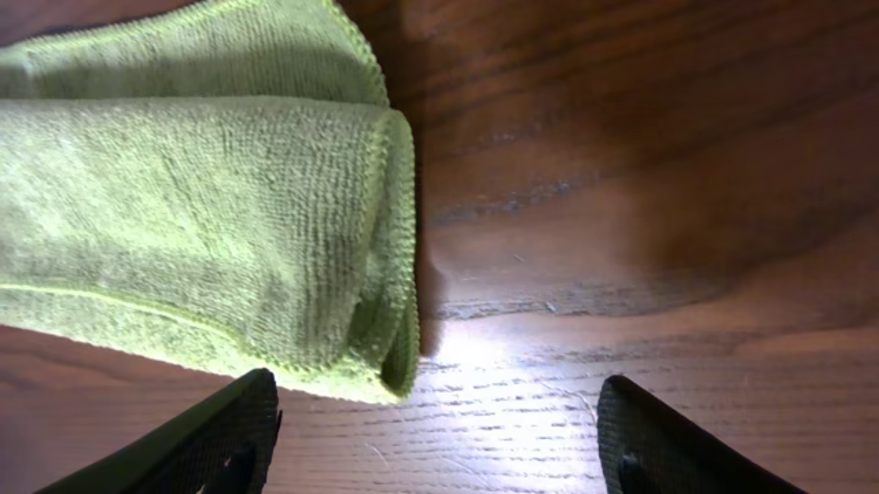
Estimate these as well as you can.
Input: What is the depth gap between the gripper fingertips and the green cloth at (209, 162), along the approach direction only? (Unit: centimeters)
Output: 4.2cm forward.
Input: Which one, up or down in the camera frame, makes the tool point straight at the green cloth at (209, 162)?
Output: In the picture, up.
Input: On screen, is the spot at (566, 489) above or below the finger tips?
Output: In the photo, the spot at (566, 489) is below the finger tips.
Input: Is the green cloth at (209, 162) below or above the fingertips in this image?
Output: In the image, the green cloth at (209, 162) is above the fingertips.
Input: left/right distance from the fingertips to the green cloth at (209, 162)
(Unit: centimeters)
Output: That's 5.9cm to the left.
